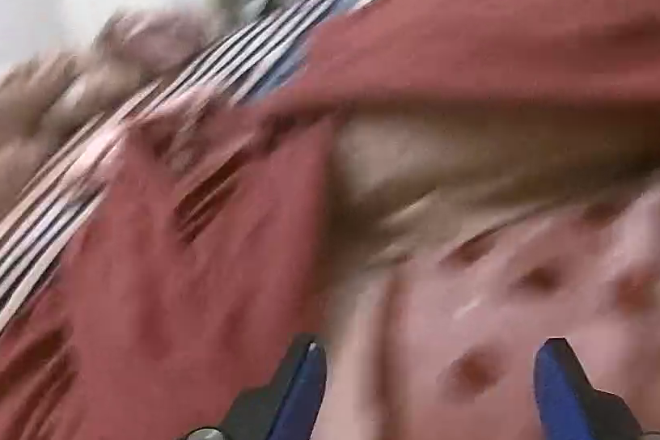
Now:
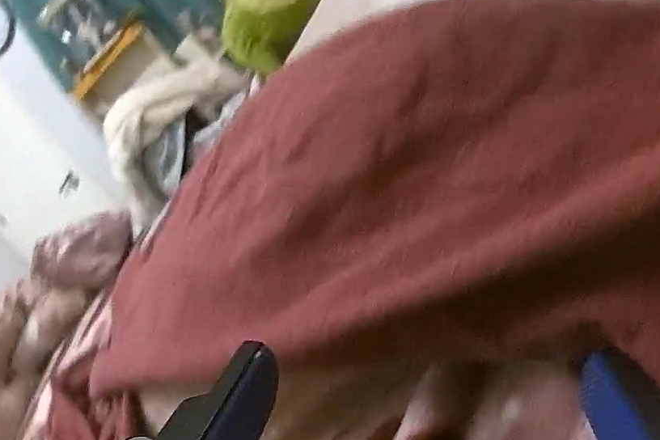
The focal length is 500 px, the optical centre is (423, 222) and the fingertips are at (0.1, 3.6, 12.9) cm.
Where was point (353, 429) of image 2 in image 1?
[573, 195]
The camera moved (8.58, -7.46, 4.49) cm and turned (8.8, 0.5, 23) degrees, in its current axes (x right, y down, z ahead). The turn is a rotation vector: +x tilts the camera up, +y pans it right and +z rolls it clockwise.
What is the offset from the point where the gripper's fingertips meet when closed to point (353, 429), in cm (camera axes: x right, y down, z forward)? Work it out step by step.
In image 1: (573, 195)
Lens distortion: large, but it mostly cancels out here
With the camera's turn undone = (573, 195) rotated by (-8.8, -0.5, -23) degrees = (560, 215)
Shift in y = 215 - 429 = -214 px
Pixels from centre = 215 - 222 = -7 px
Depth = (focal length × move down - pixels from centre × move ahead) / shift = (500 × (-7.46) - (-7) × 4.49) / (-214) = (-3730 - (-31.43)) / (-214) = -3698.57 / (-214) = 17.3 cm
Right of the camera ≈ -2.6 cm
Down from the camera ≈ 7.7 cm
Offset = (right, down, depth) - fingertips = (-2.6, 7.7, 17.3) - (0.1, 3.6, 12.9) = (-2.7, 4.1, 4.4) cm
Is that point where the fingertips would close? no
